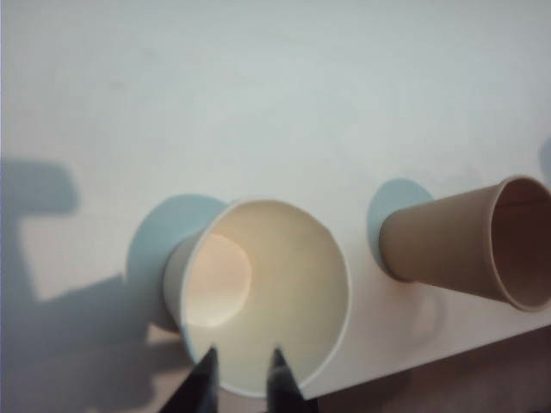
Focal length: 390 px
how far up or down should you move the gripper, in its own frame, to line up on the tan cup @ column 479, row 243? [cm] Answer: Down by 3.3 centimeters
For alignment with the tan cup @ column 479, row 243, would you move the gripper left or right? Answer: Right
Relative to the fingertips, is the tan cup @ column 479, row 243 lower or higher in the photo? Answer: Higher
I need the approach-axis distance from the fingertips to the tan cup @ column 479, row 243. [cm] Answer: 10.2 centimeters
